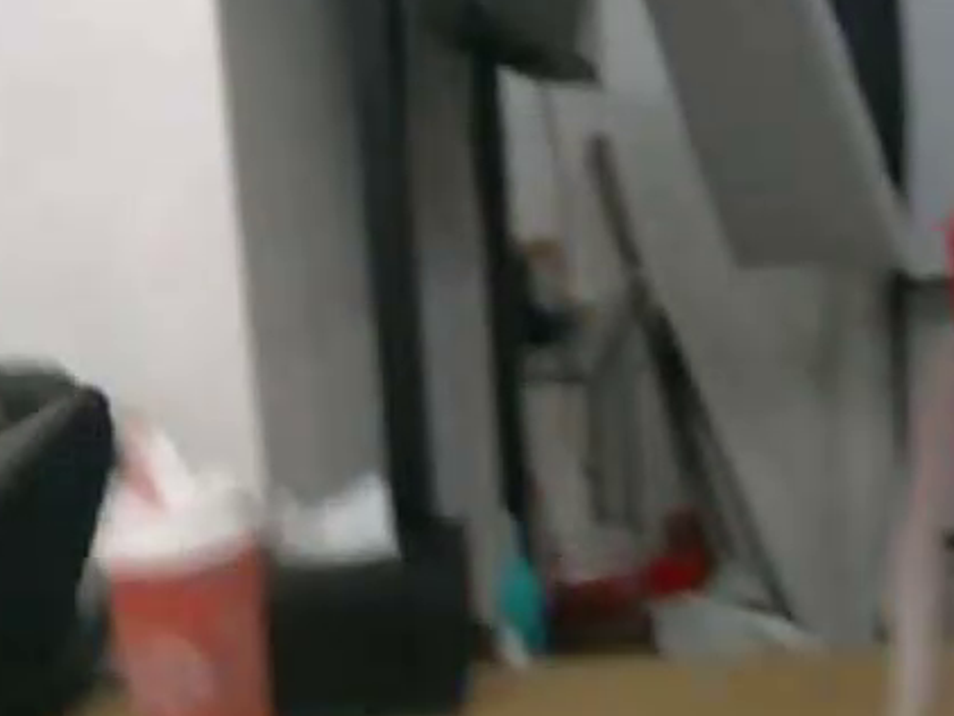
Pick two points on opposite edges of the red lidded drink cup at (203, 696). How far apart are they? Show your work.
Actual span ≈ 7.1 cm
Endpoints: (131, 706), (270, 688)
Span in the image = √((270 - 131)² + (706 - 688)²) = 140 px
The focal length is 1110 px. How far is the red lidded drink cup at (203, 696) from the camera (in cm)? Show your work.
Distance = focal length · actual span / span in the image = 1110 · 7.1 / 140 = 56.3 cm
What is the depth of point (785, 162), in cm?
188.8
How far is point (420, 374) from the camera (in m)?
1.024
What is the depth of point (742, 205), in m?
2.084
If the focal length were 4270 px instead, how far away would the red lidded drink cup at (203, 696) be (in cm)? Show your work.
Distance = focal length · actual span / span in the image = 4270 · 7.1 / 140 = 216.6 cm
